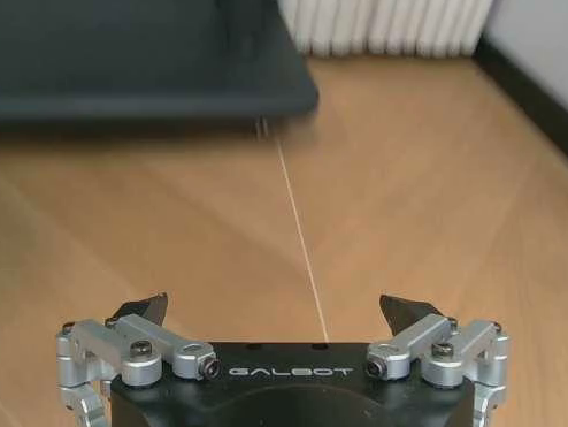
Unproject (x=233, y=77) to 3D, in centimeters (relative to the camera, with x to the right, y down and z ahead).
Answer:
(-6.5, -17.6, 57.6)

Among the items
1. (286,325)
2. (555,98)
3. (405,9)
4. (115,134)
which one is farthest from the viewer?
(405,9)

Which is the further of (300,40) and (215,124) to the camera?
(300,40)

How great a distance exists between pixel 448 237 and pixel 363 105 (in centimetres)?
28.7

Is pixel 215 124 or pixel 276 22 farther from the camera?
pixel 276 22

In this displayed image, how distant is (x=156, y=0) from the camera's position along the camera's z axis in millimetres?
732

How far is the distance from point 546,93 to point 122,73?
0.64 metres

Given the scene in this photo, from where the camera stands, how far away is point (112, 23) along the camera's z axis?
2.149ft

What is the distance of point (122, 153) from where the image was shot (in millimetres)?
577

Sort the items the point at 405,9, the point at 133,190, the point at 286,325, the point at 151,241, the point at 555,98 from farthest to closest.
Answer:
the point at 405,9 > the point at 555,98 > the point at 133,190 > the point at 151,241 > the point at 286,325

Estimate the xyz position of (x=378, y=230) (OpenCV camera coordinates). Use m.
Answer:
(0.110, 0.020, 0.537)

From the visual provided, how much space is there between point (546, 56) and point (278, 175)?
1.597 feet

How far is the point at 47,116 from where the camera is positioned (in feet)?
1.63

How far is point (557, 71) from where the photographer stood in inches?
28.08

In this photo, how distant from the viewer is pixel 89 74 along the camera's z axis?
1.796 ft

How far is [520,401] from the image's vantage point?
408mm

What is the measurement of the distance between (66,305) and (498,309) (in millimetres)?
429

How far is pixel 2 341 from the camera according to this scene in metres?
0.38

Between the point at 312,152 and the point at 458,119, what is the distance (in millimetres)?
275

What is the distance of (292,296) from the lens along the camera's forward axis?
0.45 meters

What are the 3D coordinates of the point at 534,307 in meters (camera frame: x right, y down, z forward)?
(0.258, 0.097, 0.484)

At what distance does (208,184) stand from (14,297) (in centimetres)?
24.6
